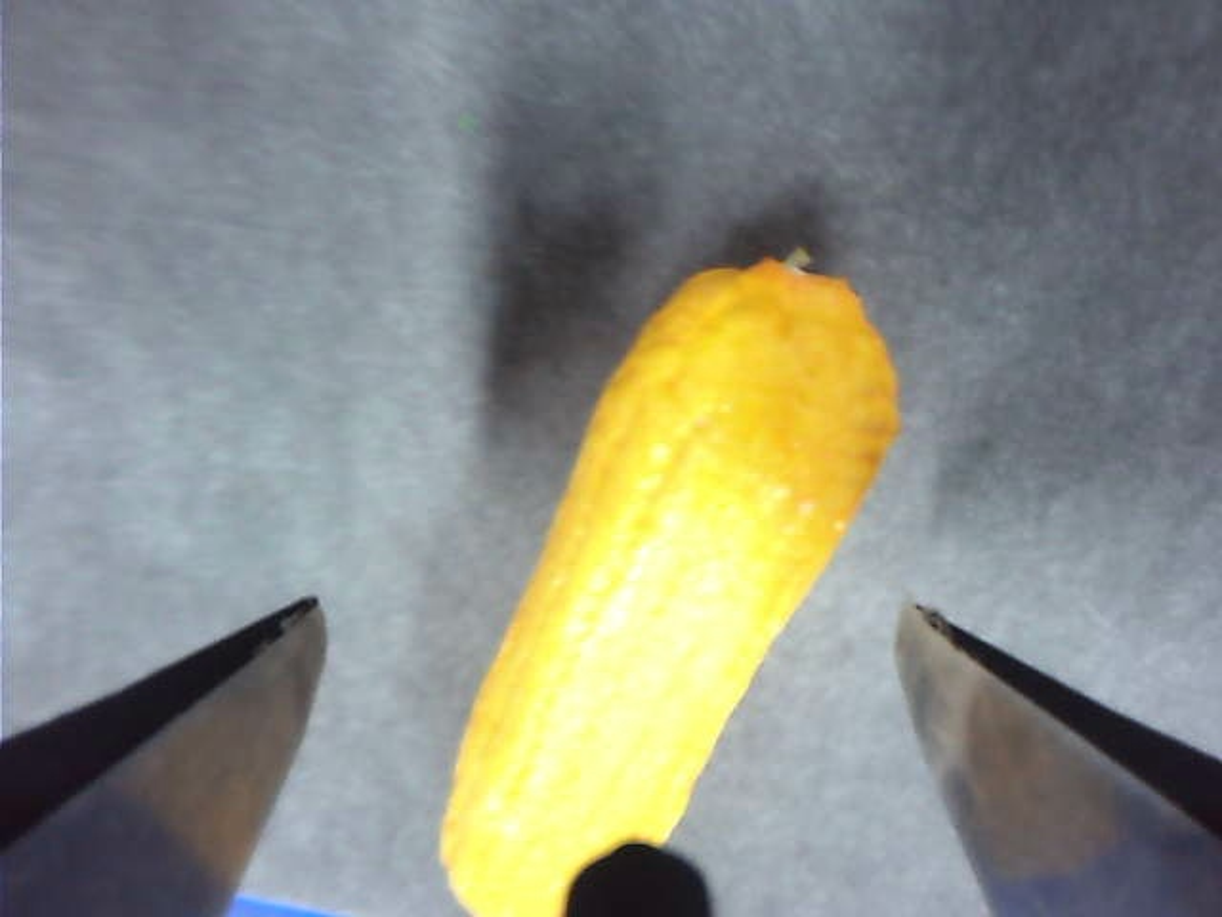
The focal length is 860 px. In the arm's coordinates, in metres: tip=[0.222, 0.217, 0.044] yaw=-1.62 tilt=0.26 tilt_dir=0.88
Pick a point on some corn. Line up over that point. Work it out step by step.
Corn: at (676, 585)
Where the gripper would land: (625, 622)
Error right in the image ≈ 0.009 m
Error up in the image ≈ 0.008 m
Image right, in the arm's axes = (cos(yaw), sin(yaw)) = (cos(-1.62), sin(-1.62)) = (-0.049, -0.999)
Image up, in the arm's axes = (-sin(yaw), cos(yaw)) = (0.999, -0.049)
Move = error right * image right + error up * image up = 0.009 * (-0.049, -0.999) + 0.008 * (0.999, -0.049) = (0.008, -0.009) m
Goal = tip + move = (0.222, 0.217) + (0.008, -0.009) = (0.230, 0.208) m
Length of the move = sqrt(0.008^2 + (-0.009)^2) = 0.012 m
Lined up already (within 0.02 m)? 0.012 < 0.02, so yes
